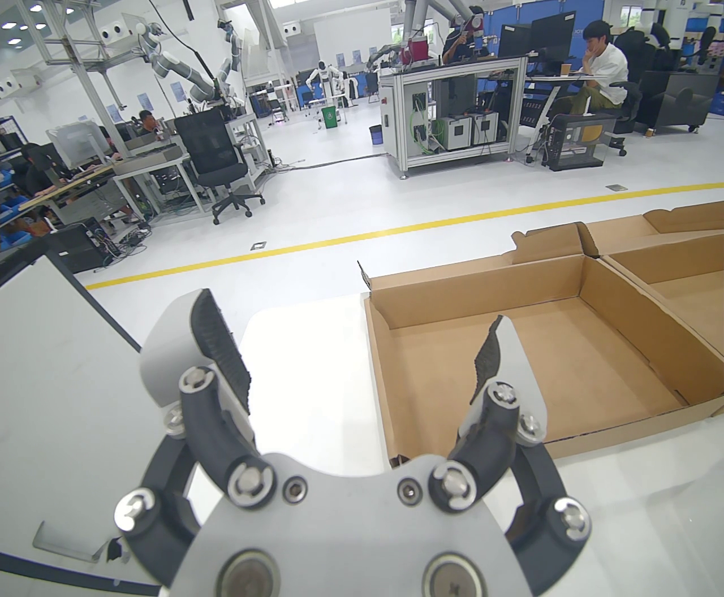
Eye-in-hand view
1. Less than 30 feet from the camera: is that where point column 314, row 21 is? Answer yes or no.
Yes.
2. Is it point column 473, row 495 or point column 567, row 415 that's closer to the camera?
Point column 473, row 495.
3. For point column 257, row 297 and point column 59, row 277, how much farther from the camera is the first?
4.6 feet.
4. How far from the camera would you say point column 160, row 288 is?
7.1 feet.
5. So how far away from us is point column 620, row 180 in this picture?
7.2 feet.
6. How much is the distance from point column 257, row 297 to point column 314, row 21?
19.5 feet.
